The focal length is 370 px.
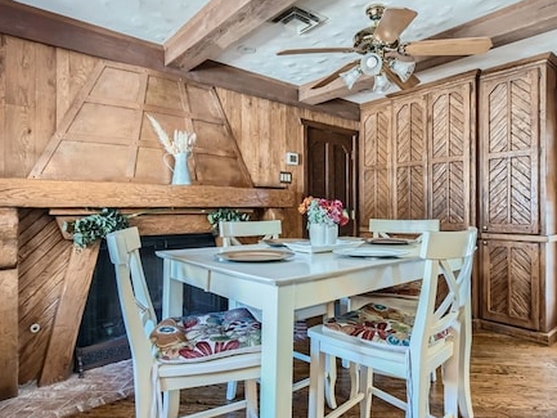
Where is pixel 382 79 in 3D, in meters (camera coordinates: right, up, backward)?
(0.63, 0.78, -2.22)

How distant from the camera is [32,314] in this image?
2473 millimetres

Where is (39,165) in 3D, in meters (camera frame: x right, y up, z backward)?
(-1.54, 0.28, -2.48)

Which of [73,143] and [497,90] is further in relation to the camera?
[497,90]

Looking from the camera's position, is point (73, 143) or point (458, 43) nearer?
point (458, 43)

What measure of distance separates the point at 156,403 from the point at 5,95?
2.13 metres

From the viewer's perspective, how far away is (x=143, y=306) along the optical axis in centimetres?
168

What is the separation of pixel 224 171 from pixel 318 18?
1.49 m

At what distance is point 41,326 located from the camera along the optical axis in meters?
2.50

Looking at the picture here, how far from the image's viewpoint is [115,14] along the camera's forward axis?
2.51m

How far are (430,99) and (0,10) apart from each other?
11.7ft

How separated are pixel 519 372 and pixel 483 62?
8.29ft

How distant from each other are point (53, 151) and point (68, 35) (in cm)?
80

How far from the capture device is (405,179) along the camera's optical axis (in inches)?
160

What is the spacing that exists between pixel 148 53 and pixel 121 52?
205 millimetres

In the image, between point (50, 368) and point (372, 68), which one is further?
point (50, 368)

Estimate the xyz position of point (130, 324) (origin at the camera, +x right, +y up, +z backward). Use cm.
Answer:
(-53, -42, -137)

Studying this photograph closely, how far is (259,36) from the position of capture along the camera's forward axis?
2.77m

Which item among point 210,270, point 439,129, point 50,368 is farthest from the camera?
point 439,129

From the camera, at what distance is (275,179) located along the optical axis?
380 centimetres

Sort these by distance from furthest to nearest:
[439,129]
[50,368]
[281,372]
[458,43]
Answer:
[439,129] > [50,368] > [458,43] > [281,372]

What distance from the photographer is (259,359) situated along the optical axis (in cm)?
145

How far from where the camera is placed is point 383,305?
1.96 m
